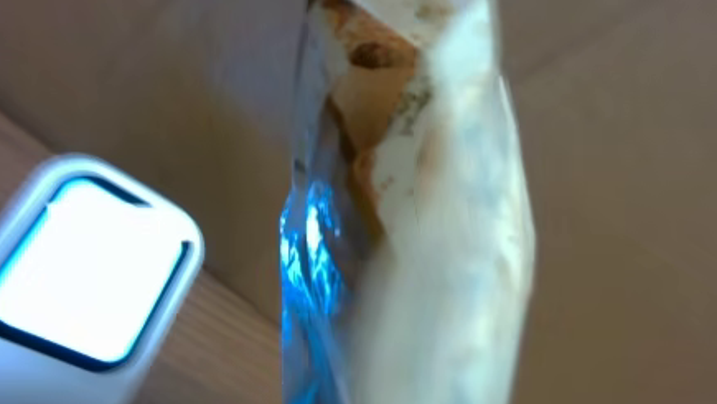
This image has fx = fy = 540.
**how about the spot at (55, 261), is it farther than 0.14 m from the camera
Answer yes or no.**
yes

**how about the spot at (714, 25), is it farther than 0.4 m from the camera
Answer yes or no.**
no

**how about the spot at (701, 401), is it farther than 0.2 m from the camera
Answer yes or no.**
yes

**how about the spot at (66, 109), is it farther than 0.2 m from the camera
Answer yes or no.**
yes

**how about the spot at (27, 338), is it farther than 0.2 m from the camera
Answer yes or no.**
yes

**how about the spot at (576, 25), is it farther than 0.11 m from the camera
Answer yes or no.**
yes

